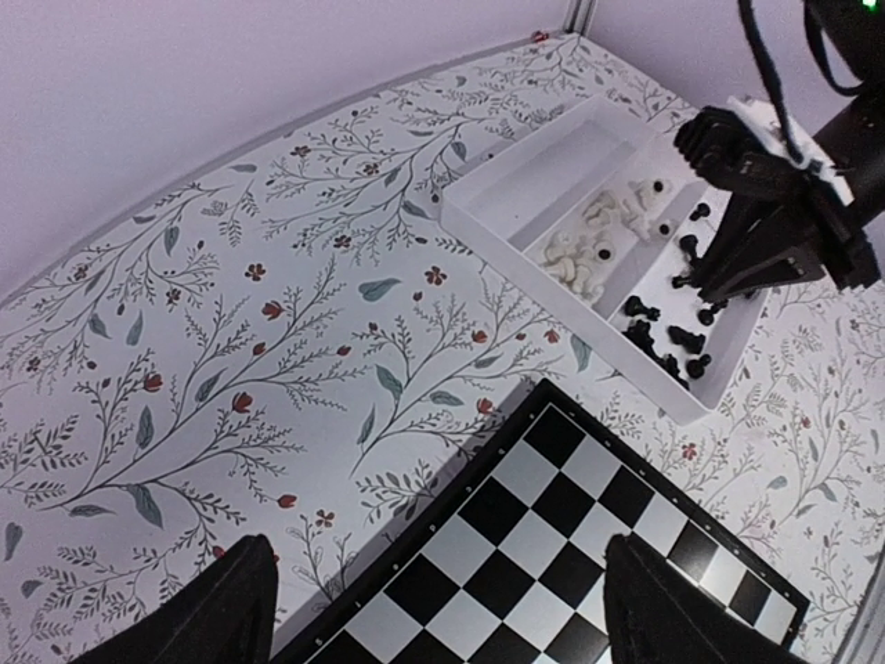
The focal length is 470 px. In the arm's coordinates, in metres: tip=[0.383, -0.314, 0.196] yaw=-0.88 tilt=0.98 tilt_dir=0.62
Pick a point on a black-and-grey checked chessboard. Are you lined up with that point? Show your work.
Black-and-grey checked chessboard: at (492, 580)
Spot straight below the gripper: (408, 571)
Error right in the picture ≈ 0.047 m
Error up in the picture ≈ -0.005 m
Picture right, in the arm's axes = (cos(yaw), sin(yaw)) = (cos(-0.88), sin(-0.88)) = (0.637, -0.771)
Picture up, in the arm's axes = (-sin(yaw), cos(yaw)) = (0.771, 0.637)
Move = error right * picture right + error up * picture up = 0.047 * (0.637, -0.771) + (-0.005) * (0.771, 0.637) = (0.026, -0.039) m
Target = tip + move = (0.383, -0.314) + (0.026, -0.039) = (0.409, -0.353) m
Distance to move = sqrt(0.026^2 + (-0.039)^2) = 0.047 m
Lined up (within 0.02 m)? 0.047 >= 0.02, so no
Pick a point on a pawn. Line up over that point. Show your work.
Pawn: at (696, 367)
Spot straight below the gripper: (408, 571)
Error right in the picture ≈ 0.221 m
Error up in the picture ≈ 0.139 m
Picture right, in the arm's axes = (cos(yaw), sin(yaw)) = (cos(-0.88), sin(-0.88)) = (0.637, -0.771)
Picture up, in the arm's axes = (-sin(yaw), cos(yaw)) = (0.771, 0.637)
Move = error right * picture right + error up * picture up = 0.221 * (0.637, -0.771) + 0.139 * (0.771, 0.637) = (0.248, -0.082) m
Target = tip + move = (0.383, -0.314) + (0.248, -0.082) = (0.631, -0.396) m
Distance to move = sqrt(0.248^2 + (-0.082)^2) = 0.261 m
Already lined up (within 0.02 m)? 0.261 >= 0.02, so no
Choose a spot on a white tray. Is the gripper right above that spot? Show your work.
White tray: at (530, 192)
Spot straight below the gripper: (408, 571)
Error right in the picture ≈ 0.101 m
Error up in the picture ≈ 0.314 m
Picture right, in the arm's axes = (cos(yaw), sin(yaw)) = (cos(-0.88), sin(-0.88)) = (0.637, -0.771)
Picture up, in the arm's axes = (-sin(yaw), cos(yaw)) = (0.771, 0.637)
Move = error right * picture right + error up * picture up = 0.101 * (0.637, -0.771) + 0.314 * (0.771, 0.637) = (0.306, 0.122) m
Target = tip + move = (0.383, -0.314) + (0.306, 0.122) = (0.689, -0.192) m
Distance to move = sqrt(0.306^2 + 0.122^2) = 0.329 m
Lined up (within 0.02 m)? 0.329 >= 0.02, so no
